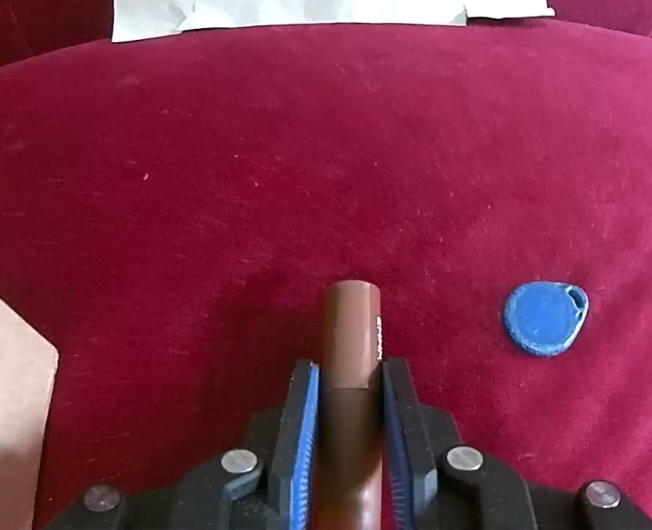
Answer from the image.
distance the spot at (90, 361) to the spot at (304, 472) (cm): 10.8
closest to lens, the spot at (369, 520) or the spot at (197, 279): spot at (369, 520)
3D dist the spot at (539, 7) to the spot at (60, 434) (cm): 35.1
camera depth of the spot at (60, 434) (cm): 13.4
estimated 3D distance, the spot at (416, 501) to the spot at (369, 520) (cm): 3.9
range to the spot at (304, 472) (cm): 7.8
